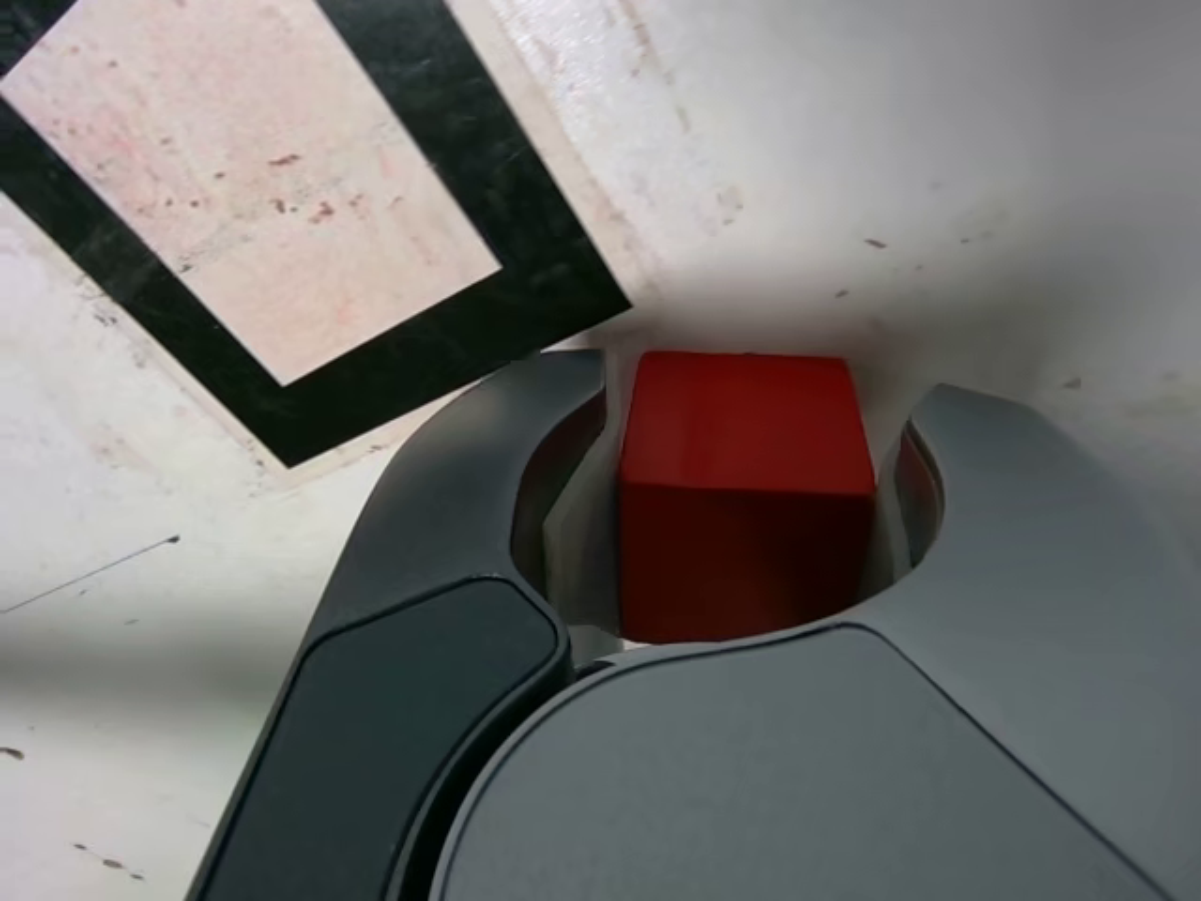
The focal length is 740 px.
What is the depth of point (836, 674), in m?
0.061
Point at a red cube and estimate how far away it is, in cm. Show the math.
Position in the image: (744, 479)
Edges: (620, 498), (873, 498)
Size in pixels = 873 − 620 = 253 px
Physical size ≈ 3.8 cm
Depth = focal length × physical size / size in pixels = 740 × 3.8 / 253 = 11.1 cm
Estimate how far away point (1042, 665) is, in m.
0.060
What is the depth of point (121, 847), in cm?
37.5
